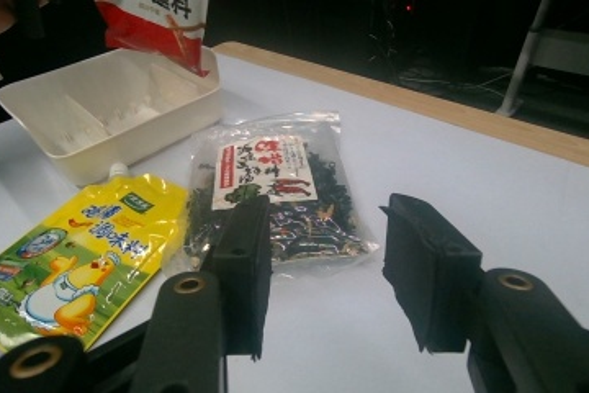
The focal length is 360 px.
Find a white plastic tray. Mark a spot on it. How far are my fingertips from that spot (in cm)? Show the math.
Where the fingertips would meet: pixel (326, 217), depth ≈ 11.2 cm
White plastic tray: pixel (112, 107), depth ≈ 51.2 cm
Ahead = object depth − fingertip depth = 51.2 − 11.2 = 40.0 cm
Right of the fingertips ≈ -27.9 cm
Down from the fingertips ≈ -13.5 cm
Distance = √(ahead² + right² + down²) = √(40.0² + (-27.9)² + (-13.5)²) = 50.6 cm
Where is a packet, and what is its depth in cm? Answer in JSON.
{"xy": [54, 289], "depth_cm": 29.1}
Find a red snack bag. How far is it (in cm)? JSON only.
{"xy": [157, 27], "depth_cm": 42.0}
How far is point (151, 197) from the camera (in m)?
0.381
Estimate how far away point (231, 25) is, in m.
1.493
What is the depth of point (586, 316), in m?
0.267
